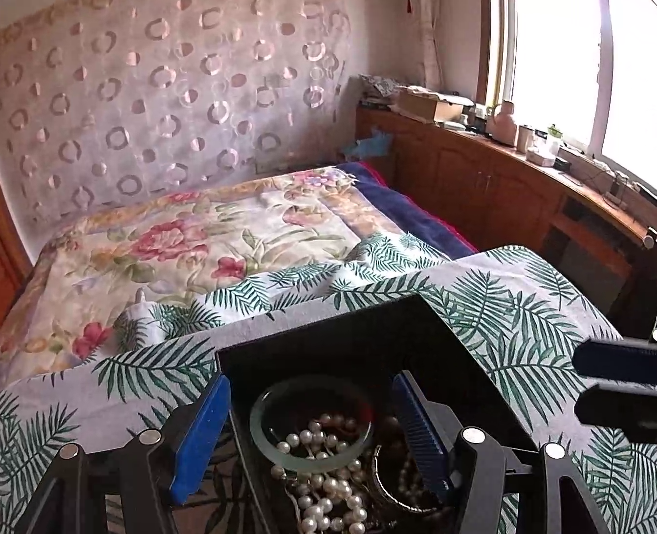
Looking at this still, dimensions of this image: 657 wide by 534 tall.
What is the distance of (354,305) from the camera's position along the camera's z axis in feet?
0.83

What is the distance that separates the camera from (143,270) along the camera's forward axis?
28.78 inches

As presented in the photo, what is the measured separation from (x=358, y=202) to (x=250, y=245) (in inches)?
17.92

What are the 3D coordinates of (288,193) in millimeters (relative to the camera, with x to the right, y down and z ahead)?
(-152, -286, 1143)

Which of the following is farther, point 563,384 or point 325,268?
point 325,268

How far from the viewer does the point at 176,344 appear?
0.695ft

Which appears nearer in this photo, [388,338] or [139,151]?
[388,338]

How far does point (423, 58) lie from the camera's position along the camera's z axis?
158.0cm

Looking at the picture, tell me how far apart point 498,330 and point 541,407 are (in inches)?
3.25

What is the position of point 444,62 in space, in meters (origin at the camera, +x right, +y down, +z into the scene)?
(0.791, -1.408, 1.587)

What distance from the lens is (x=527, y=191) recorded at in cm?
107.0

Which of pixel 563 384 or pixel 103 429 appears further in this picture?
pixel 563 384

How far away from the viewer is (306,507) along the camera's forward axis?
11.0 centimetres

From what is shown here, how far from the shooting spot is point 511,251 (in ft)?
1.13

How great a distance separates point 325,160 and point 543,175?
1459 mm

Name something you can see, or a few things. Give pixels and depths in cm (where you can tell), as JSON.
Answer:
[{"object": "palm-leaf cloth", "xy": [523, 310], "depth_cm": 25.9}, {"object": "circle-patterned curtain", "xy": [157, 95], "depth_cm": 133.0}, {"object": "pale green bangle", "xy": [311, 425]}, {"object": "floral quilt", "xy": [196, 241], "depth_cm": 85.9}, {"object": "black jewelry box", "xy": [435, 354], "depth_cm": 16.9}, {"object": "metal bracelet", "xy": [391, 486]}]

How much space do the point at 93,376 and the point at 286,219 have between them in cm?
84.0

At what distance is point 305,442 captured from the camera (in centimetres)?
14.3
